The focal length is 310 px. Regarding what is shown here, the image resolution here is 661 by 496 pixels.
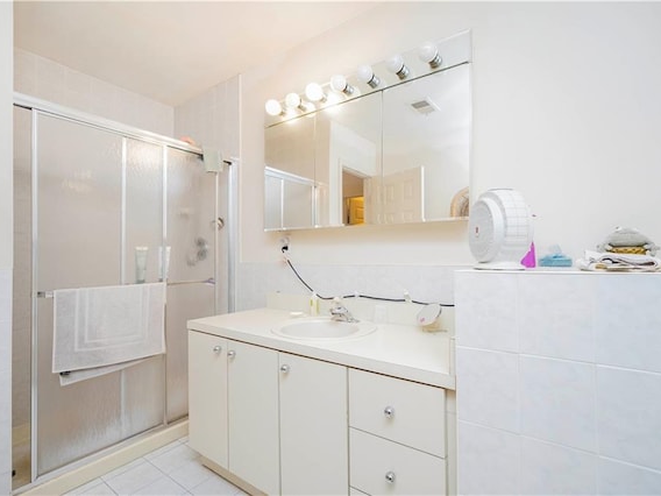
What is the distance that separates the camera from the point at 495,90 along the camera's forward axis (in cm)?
132

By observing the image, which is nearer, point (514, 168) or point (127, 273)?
point (514, 168)

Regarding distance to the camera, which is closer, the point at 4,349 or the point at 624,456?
the point at 624,456

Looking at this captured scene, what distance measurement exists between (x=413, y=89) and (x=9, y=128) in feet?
5.73

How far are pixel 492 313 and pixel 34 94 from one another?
9.50ft

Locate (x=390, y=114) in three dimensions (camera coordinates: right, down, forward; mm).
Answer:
(306, -673, 1582)

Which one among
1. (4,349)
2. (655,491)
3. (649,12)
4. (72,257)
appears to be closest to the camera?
(655,491)

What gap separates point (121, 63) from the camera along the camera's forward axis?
216 centimetres

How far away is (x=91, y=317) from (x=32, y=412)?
453 mm

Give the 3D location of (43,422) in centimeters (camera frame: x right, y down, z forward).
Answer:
(-133, 81, 150)

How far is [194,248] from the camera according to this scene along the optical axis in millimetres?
2090

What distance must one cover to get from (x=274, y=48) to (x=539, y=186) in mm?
1763

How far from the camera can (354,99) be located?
1.70m

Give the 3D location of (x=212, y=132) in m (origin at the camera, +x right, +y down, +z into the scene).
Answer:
(-0.92, -0.91, 2.49)

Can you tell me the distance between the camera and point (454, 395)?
0.90m

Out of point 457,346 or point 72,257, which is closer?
point 457,346

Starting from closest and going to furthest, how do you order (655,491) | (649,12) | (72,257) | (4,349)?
1. (655,491)
2. (649,12)
3. (4,349)
4. (72,257)

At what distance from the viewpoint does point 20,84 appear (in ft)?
6.63

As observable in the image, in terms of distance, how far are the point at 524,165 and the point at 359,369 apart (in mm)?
1030

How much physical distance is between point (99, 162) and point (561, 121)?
2140 millimetres

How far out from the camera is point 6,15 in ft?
4.29

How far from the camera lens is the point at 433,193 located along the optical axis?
4.71 ft

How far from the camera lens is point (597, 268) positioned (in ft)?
2.52
